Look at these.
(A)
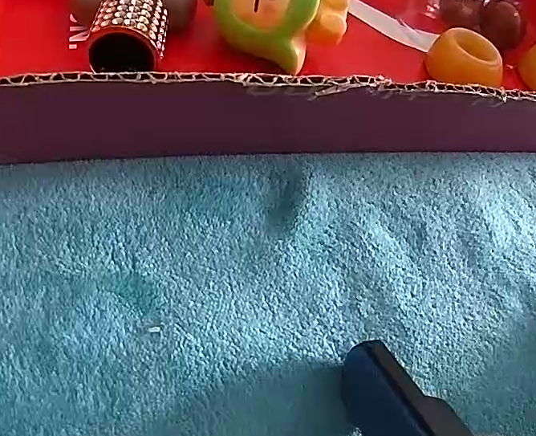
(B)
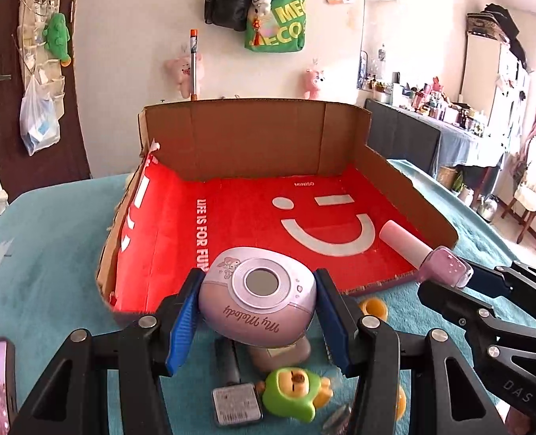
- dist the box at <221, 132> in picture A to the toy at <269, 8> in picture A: 5.4 cm
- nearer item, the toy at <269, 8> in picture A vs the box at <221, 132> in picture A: the box
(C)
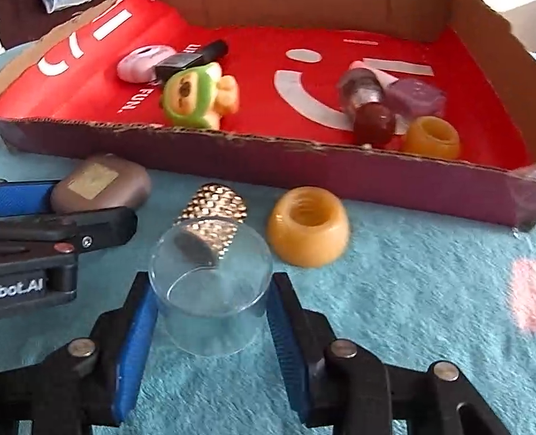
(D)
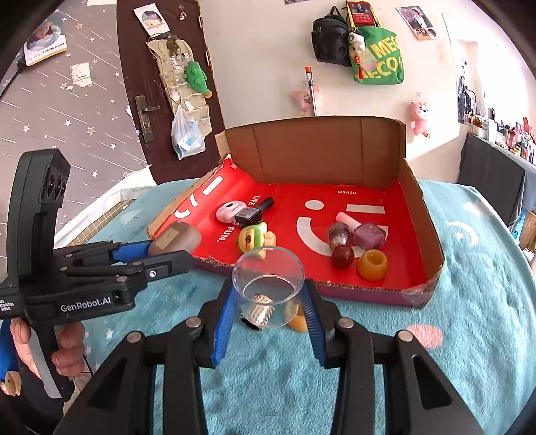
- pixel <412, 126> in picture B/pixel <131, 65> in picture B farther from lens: pixel <412, 126> in picture B
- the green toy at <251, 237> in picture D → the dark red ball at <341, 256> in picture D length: 10.8 cm
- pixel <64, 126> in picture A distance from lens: 11.5 cm
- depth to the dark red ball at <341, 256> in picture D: 21.8 cm
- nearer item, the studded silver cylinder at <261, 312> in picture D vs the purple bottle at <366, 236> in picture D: the studded silver cylinder
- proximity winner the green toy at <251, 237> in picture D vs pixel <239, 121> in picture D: the green toy at <251, 237> in picture D
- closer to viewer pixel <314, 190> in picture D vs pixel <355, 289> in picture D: pixel <355, 289> in picture D
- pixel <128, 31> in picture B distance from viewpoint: 84.7 cm
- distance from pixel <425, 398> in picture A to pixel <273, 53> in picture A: 12.2 cm
